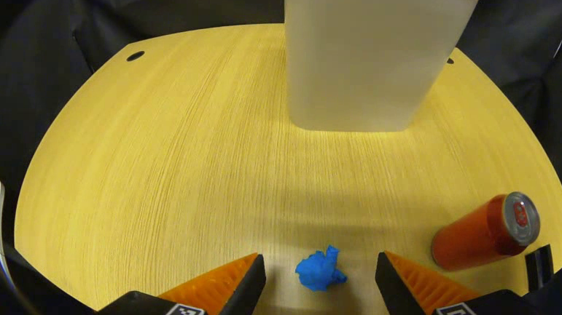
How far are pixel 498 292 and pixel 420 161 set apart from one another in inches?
8.82

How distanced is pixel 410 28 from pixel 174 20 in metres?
0.748

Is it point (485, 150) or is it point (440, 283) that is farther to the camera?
point (485, 150)

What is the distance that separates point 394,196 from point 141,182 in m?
0.293

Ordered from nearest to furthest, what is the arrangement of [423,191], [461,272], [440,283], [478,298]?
[478,298] → [440,283] → [461,272] → [423,191]

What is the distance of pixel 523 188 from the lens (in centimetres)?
20.3

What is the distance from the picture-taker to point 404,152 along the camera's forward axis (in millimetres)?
259

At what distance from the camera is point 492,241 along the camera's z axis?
100 millimetres

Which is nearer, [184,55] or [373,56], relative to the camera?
[373,56]

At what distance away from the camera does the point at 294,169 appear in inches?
9.87

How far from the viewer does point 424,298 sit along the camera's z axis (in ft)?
0.241

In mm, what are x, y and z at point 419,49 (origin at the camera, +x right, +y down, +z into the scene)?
(123, -119, 167)

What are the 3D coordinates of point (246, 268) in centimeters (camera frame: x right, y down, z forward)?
(-2.4, 7.7, 12.8)

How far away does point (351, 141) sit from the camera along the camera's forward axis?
0.273 m

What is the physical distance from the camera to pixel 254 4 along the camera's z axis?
54.6 cm

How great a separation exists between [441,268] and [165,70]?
569 mm

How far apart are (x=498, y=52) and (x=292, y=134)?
0.874m

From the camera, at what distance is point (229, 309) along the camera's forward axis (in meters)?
0.084

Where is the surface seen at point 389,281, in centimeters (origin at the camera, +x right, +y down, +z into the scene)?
(6.1, 8.6, 11.0)

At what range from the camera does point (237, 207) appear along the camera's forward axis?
225 millimetres

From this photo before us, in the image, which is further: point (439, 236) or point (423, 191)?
point (423, 191)

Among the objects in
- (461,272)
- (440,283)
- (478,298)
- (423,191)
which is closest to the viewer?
(478,298)

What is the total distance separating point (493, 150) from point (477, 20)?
61.9cm
